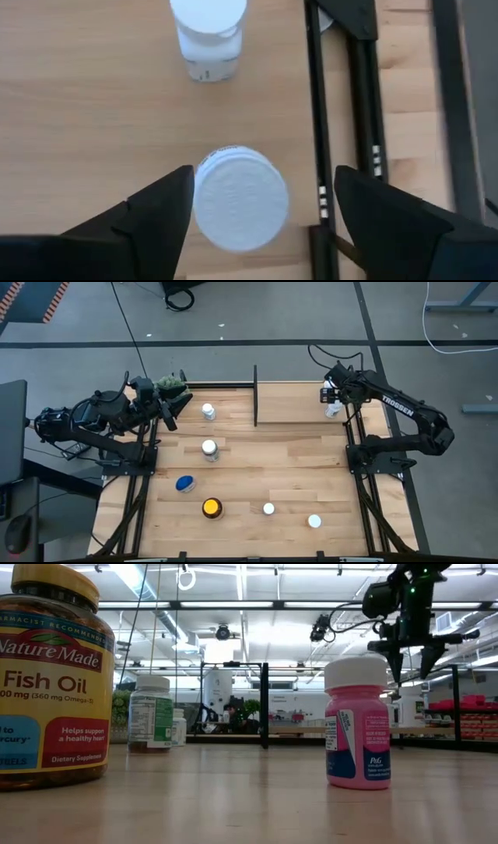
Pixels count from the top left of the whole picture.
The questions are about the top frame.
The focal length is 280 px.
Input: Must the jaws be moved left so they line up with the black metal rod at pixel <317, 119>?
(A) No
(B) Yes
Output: (A) No
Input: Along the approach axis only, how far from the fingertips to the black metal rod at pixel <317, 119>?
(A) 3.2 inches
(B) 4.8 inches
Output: (B) 4.8 inches
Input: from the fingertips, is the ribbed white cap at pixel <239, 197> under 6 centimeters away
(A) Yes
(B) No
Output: (A) Yes
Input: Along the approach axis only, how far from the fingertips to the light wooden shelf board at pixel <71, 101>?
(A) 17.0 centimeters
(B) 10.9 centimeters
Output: (B) 10.9 centimeters
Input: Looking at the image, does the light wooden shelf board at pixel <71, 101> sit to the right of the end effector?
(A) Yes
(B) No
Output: (B) No
